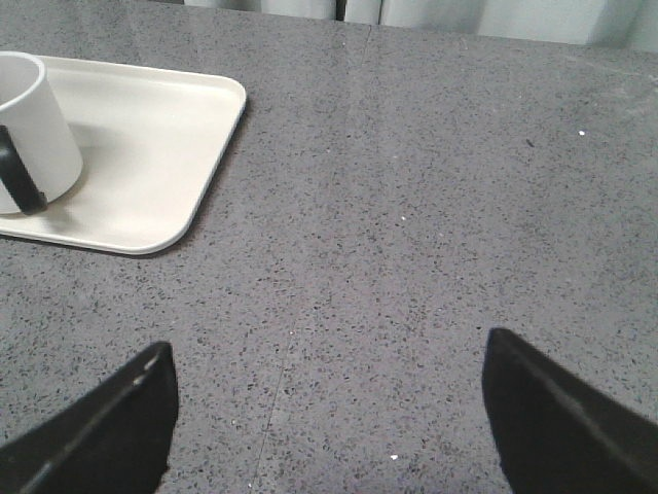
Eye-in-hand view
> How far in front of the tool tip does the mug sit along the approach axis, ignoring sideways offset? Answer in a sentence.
Moving straight along its axis, the tool tip reaches the level of the mug after 0.262 m.
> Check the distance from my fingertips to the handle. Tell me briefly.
Distance from the fingertips to the handle: 0.304 m.
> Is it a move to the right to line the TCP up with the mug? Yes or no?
no
